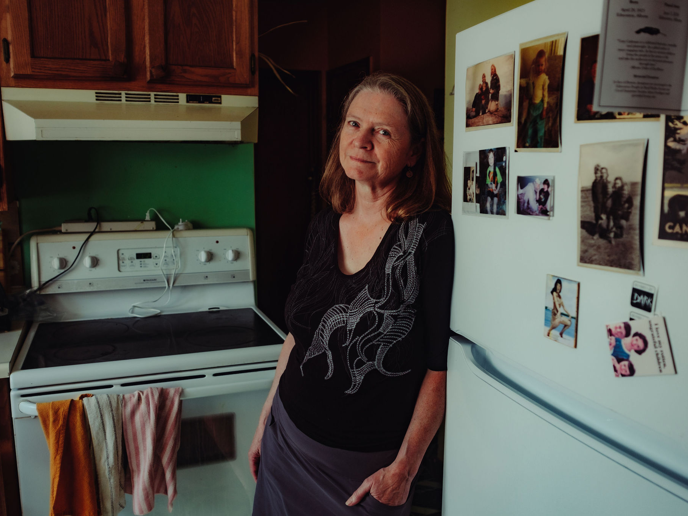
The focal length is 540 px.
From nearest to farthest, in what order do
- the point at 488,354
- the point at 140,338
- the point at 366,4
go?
the point at 488,354 < the point at 140,338 < the point at 366,4

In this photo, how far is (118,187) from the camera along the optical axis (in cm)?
210

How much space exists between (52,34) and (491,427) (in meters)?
1.69

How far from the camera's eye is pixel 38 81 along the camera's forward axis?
1.68 metres

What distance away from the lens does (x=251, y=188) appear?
2273 millimetres

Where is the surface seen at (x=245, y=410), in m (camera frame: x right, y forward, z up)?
(-0.31, 1.70, -0.48)

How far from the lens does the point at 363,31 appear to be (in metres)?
4.08

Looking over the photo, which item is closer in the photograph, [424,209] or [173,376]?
[424,209]

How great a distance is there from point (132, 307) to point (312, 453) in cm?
119

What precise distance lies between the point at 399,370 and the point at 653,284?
63 cm

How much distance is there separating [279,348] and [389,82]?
0.91 meters

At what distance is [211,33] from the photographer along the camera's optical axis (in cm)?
182

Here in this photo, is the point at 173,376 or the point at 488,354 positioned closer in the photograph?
the point at 488,354

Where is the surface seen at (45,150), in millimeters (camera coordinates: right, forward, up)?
(-1097, 1995, 396)

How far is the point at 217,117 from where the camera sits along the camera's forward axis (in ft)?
6.08

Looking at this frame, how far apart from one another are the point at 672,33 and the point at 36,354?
5.66 ft

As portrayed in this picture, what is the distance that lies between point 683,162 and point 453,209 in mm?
465

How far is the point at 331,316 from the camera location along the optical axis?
1142 mm

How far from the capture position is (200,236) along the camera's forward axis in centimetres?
210

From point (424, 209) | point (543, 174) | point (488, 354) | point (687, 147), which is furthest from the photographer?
point (424, 209)

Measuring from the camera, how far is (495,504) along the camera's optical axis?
81 centimetres

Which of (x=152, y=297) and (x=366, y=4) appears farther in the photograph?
(x=366, y=4)

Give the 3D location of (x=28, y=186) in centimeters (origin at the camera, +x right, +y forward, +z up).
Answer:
(-116, 199, 26)
